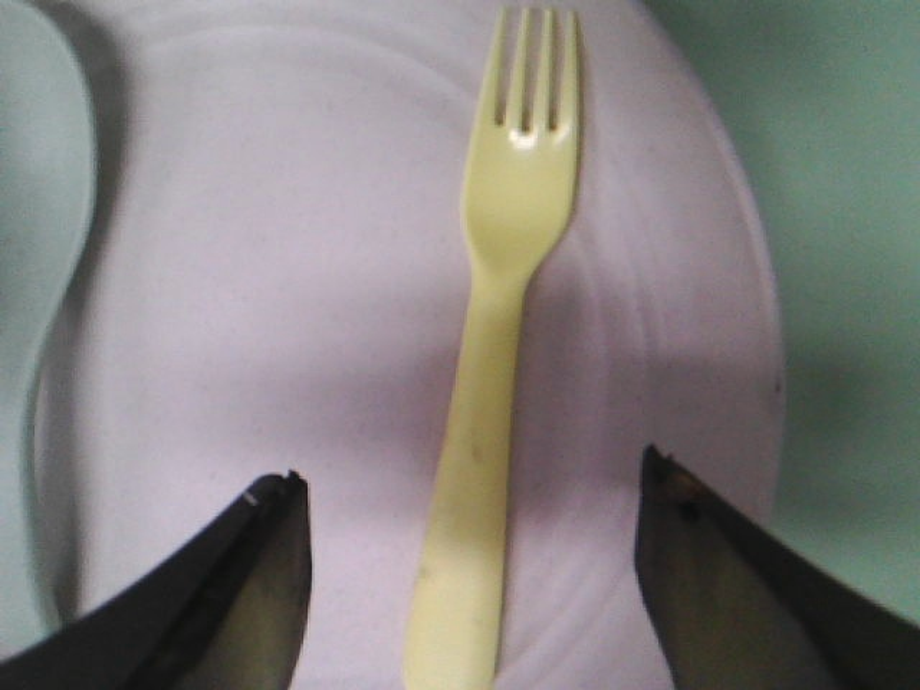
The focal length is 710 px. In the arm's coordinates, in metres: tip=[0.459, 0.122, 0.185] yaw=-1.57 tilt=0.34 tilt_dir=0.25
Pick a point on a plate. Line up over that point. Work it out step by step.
Plate: pixel (263, 322)
Spot straight below the gripper: (490, 459)
Error right in the image ≈ -0.056 m
Error up in the image ≈ 0.033 m
Image right, in the arm's axes = (cos(yaw), sin(yaw)) = (cos(-1.57), sin(-1.57)) = (0.001, -1.000)
Image up, in the arm's axes = (-sin(yaw), cos(yaw)) = (1.000, 0.001)
Move = error right × image right + error up × image up = -0.056 × (0.001, -1.000) + 0.033 × (1.000, 0.001) = (0.033, 0.056) m
Target = tip + move = (0.459, 0.122) + (0.033, 0.056) = (0.492, 0.178) m
Length of the move = √(0.033² + 0.056²) = 0.065 m
Lined up before moving (within 0.02 m)? 0.065 ≥ 0.02, so no
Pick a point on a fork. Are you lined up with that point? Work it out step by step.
Fork: pixel (522, 161)
Spot straight below the gripper: (490, 459)
Error right in the image ≈ 0.009 m
Error up in the image ≈ 0.069 m
Image right, in the arm's axes = (cos(yaw), sin(yaw)) = (cos(-1.57), sin(-1.57)) = (0.001, -1.000)
Image up, in the arm's axes = (-sin(yaw), cos(yaw)) = (1.000, 0.001)
Move = error right × image right + error up × image up = 0.009 × (0.001, -1.000) + 0.069 × (1.000, 0.001) = (0.069, -0.009) m
Target = tip + move = (0.459, 0.122) + (0.069, -0.009) = (0.528, 0.113) m
Length of the move = √(0.069² + (-0.009)²) = 0.070 m
Lined up (within 0.02 m)? 0.070 ≥ 0.02, so no
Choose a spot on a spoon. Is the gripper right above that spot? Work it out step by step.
Spoon: pixel (46, 114)
Spot straight below the gripper: (490, 459)
Error right in the image ≈ -0.107 m
Error up in the image ≈ 0.086 m
Image right, in the arm's axes = (cos(yaw), sin(yaw)) = (cos(-1.57), sin(-1.57)) = (0.001, -1.000)
Image up, in the arm's axes = (-sin(yaw), cos(yaw)) = (1.000, 0.001)
Move = error right × image right + error up × image up = -0.107 × (0.001, -1.000) + 0.086 × (1.000, 0.001) = (0.086, 0.107) m
Target = tip + move = (0.459, 0.122) + (0.086, 0.107) = (0.545, 0.229) m
Length of the move = √(0.086² + 0.107²) = 0.137 m
Lined up (within 0.02 m)? 0.137 ≥ 0.02, so no
